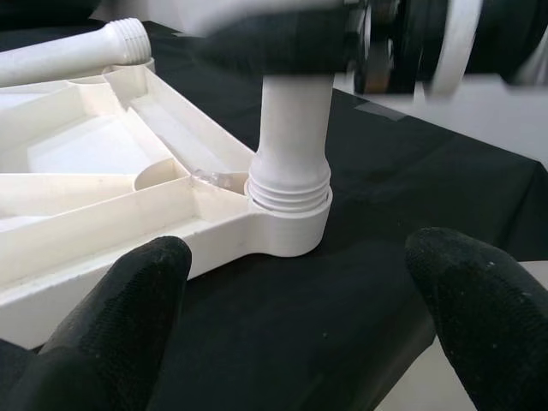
> Say whether the spot at 443,25 sits closer to the lens than the spot at 204,237 does.
(A) Yes
(B) No
A
> Is the spot at 185,222 out past 0.1 m from the camera?
(A) No
(B) Yes
B
> Has the spot at 449,354 got more than 0.03 m of space between it and the camera?
(A) No
(B) Yes
B
> Does the camera see the spot at 393,205 at a greater distance than the spot at 377,140?
(A) No
(B) Yes
A
> depth from camera for the spot at 220,247
(A) 0.37 m
(B) 0.19 m
B
> Find the real distance, not the image one, between the spot at 220,247 and the spot at 443,25.
(A) 0.67 m
(B) 0.07 m
(C) 0.31 m
(D) 0.14 m
D
